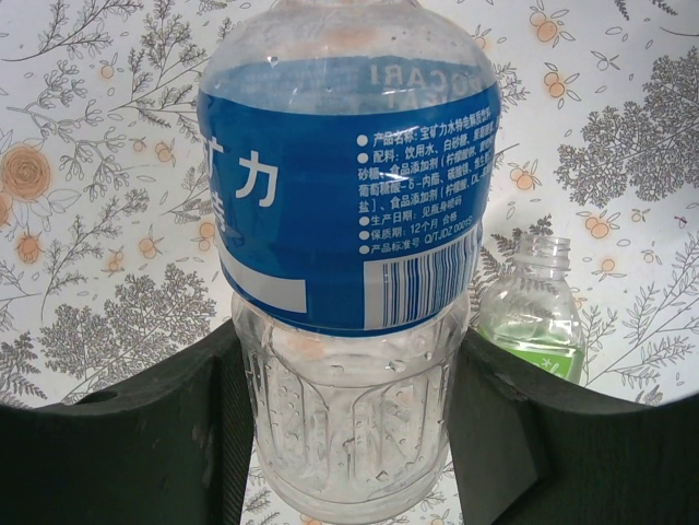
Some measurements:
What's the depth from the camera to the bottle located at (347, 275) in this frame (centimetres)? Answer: ~7.7 cm
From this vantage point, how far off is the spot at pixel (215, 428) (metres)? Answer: ~0.098 m
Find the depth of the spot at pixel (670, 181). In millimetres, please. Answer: ~276 mm
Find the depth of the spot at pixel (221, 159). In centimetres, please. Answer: ~7.7 cm
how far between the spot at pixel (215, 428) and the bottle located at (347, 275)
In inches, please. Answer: ~2.0 in
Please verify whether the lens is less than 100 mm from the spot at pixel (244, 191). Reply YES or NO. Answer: YES
